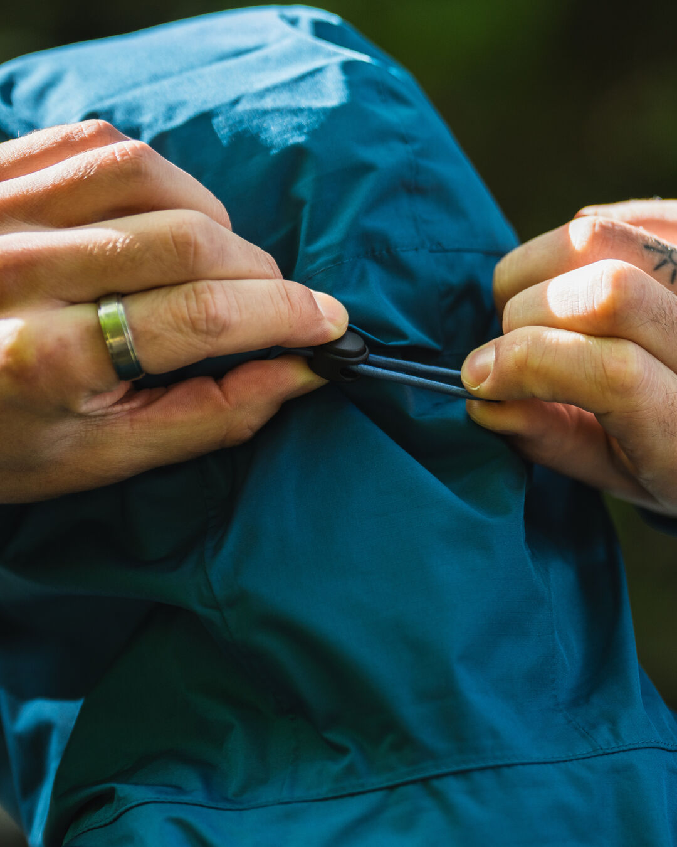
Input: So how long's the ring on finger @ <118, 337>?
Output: Roughly 2.1 centimeters
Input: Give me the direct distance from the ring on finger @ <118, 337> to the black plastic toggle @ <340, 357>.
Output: Roughly 5.9 centimeters
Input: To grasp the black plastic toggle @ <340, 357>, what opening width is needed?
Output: Roughly 1.6 centimeters
